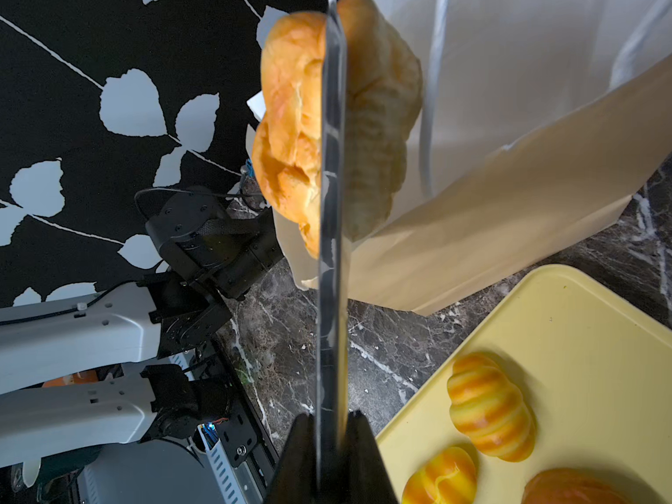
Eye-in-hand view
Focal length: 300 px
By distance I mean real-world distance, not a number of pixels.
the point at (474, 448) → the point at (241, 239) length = 0.317 m
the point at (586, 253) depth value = 0.308 m
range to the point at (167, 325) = 0.283 m
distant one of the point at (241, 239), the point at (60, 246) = The point at (60, 246)
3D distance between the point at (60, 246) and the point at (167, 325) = 0.388 m
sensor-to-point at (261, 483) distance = 0.435 m
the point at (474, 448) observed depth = 0.313 m
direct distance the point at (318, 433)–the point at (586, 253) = 0.354 m
